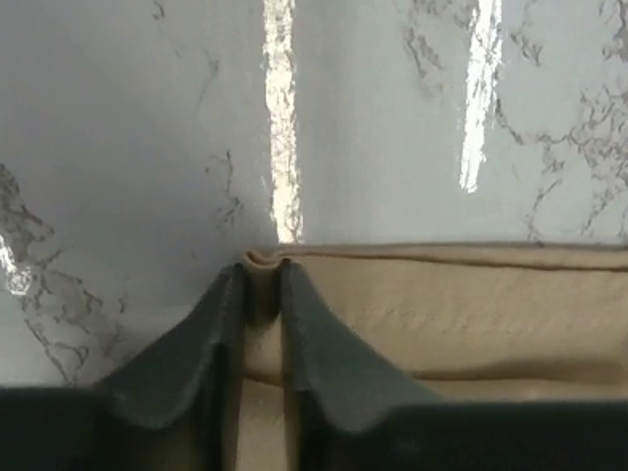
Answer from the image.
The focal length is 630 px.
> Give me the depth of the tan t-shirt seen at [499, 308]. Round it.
approx. 19 cm
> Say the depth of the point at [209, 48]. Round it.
approx. 12 cm
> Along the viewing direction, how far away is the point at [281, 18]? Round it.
approx. 12 cm
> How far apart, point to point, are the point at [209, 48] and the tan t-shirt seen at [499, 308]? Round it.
approx. 12 cm
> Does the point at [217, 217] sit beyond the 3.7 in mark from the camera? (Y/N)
Y
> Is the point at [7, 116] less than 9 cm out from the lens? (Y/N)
N
